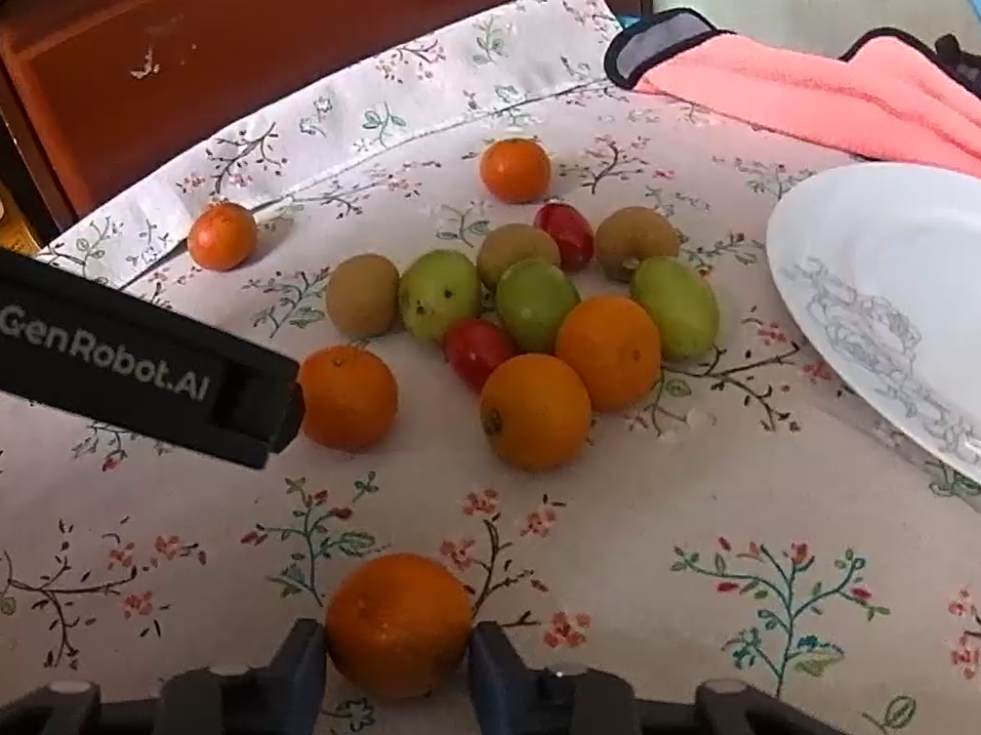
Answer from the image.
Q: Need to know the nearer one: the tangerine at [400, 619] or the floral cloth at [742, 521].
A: tangerine
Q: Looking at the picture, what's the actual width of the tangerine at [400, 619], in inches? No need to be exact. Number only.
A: 1
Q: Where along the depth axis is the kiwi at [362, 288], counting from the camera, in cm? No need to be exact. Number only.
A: 24
